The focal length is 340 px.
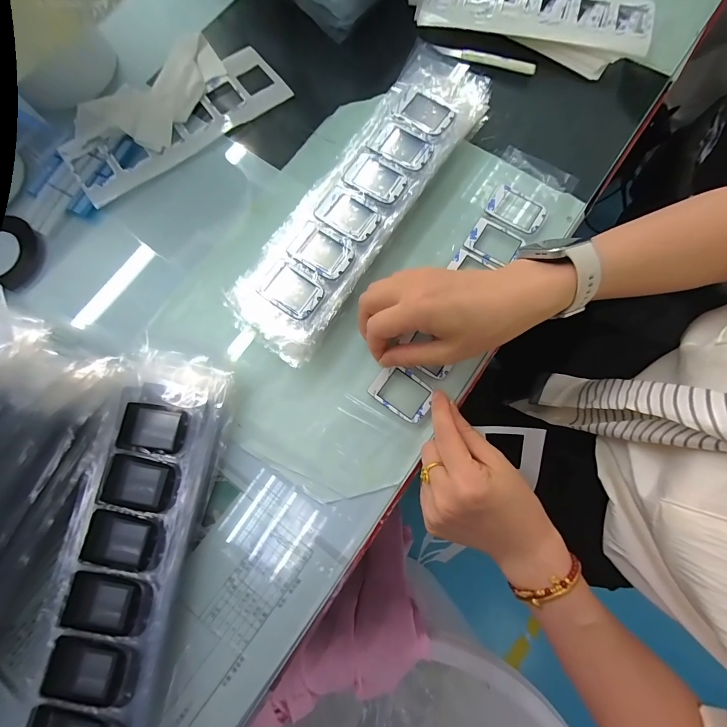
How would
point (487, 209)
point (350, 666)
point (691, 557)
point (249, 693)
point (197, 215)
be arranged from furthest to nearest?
point (350, 666) > point (197, 215) > point (487, 209) > point (249, 693) > point (691, 557)

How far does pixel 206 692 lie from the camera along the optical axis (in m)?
0.26

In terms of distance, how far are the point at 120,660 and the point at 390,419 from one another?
0.829 ft

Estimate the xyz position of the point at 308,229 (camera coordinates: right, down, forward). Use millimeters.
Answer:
(-47, -114, 294)

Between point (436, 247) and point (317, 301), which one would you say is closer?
point (317, 301)

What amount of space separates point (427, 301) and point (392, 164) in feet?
0.50

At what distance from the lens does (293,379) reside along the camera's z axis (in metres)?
0.30

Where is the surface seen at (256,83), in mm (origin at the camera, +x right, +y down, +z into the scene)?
(-116, -303, 372)

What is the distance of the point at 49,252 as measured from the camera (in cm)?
33.7

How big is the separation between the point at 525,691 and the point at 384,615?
0.18 m

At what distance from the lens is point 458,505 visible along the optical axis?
231 millimetres

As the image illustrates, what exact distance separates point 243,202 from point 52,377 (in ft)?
0.78

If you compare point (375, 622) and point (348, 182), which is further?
point (375, 622)

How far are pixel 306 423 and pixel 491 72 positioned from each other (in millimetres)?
417

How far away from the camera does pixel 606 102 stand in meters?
0.37

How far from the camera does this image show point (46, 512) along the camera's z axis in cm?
25.8

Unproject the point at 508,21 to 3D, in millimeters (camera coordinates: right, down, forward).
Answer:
(151, -355, 356)

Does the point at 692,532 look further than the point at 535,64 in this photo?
No

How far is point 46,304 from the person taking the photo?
12.66 inches

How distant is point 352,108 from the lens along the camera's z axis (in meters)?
0.36

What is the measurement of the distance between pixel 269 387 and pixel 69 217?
0.27 meters

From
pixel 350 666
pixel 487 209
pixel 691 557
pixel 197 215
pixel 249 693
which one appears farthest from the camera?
pixel 350 666

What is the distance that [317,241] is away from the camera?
0.958 ft
